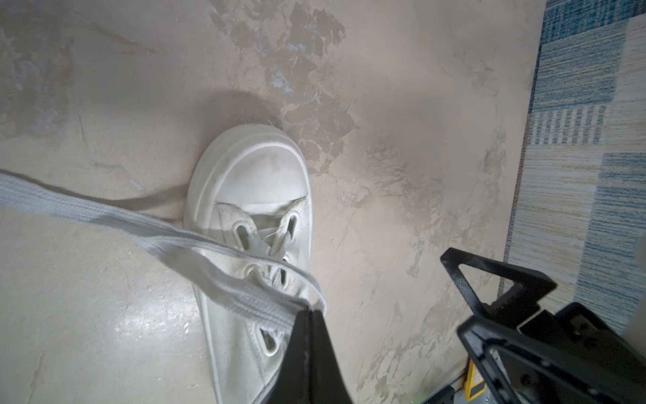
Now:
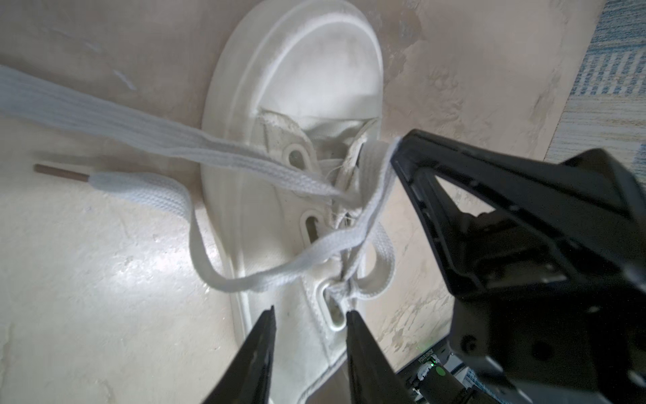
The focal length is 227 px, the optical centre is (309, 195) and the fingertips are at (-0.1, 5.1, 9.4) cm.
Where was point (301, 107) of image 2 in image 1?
[243, 198]
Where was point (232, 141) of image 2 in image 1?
[192, 228]
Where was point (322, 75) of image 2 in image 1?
[255, 178]
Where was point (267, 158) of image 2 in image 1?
[209, 241]
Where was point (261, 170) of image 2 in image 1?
[206, 248]
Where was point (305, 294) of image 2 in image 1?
[246, 328]
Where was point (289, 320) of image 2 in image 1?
[237, 350]
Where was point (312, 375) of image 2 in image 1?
[251, 396]
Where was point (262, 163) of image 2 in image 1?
[206, 244]
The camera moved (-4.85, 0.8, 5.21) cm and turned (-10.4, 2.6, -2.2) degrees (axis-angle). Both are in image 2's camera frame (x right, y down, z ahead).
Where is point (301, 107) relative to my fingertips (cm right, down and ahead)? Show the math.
In image 1: (243, 198)
Lens distortion: small
With the camera's turn undone = (243, 198) rotated by (10.4, -2.6, 2.2) degrees = (231, 153)
Disparity in x = 231 - 301 = -70 px
Pixels from centre = 231 - 309 = -78 px
Depth = (focal length × move right - pixels from centre × move ahead) / disparity = (227 × (-4.85) - (-78) × 5.21) / (-70) = (-1100.95 - (-406.38)) / (-70) = -694.57 / (-70) = 9.9 cm
Right of the camera ≈ -0.4 cm
Down from the camera ≈ -3.6 cm
From the fingertips = (right, down, depth) - fingertips = (-0.4, -3.6, 9.9) - (-0.1, 5.1, 9.4) = (-0.3, -8.7, 0.5) cm
If I closed now, would that point be between the fingertips? no
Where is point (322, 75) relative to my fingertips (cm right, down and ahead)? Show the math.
In image 1: (255, 178)
Lens distortion: small
With the camera's turn undone = (255, 178) rotated by (10.4, -2.6, 2.2) degrees = (244, 133)
Disparity in x = 244 - 322 = -78 px
Pixels from centre = 244 - 309 = -65 px
Depth = (focal length × move right - pixels from centre × move ahead) / disparity = (227 × (-4.85) - (-65) × 5.21) / (-78) = (-1100.95 - (-338.65)) / (-78) = -762.3 / (-78) = 9.8 cm
Right of the camera ≈ 0.6 cm
Down from the camera ≈ -4.8 cm
From the fingertips = (right, down, depth) - fingertips = (0.6, -4.8, 9.8) - (-0.1, 5.1, 9.4) = (0.7, -9.9, 0.4) cm
If I closed now, would that point be between the fingertips? no
